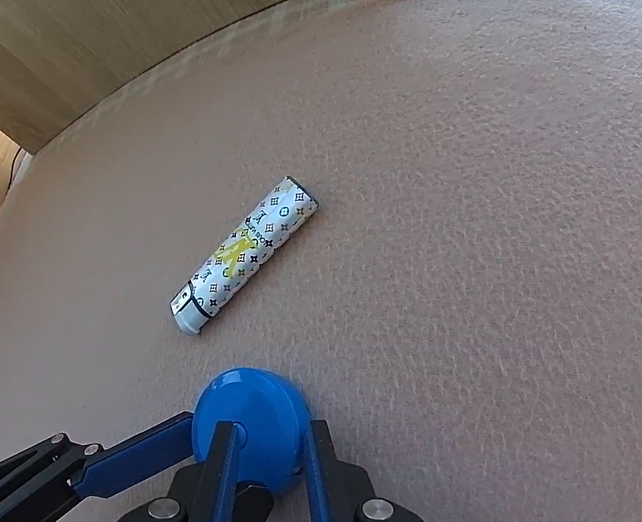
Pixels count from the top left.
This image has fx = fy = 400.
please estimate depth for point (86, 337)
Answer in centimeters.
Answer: 22.3 cm or so.
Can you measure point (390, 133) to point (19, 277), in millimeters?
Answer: Approximately 392 mm.
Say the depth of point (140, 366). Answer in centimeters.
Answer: Looks like 18.6 cm.
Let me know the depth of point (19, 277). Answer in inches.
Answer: It's about 13.2 in away.
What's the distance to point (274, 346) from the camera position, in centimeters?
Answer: That's 15.4 cm.
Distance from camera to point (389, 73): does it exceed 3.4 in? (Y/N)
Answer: Y
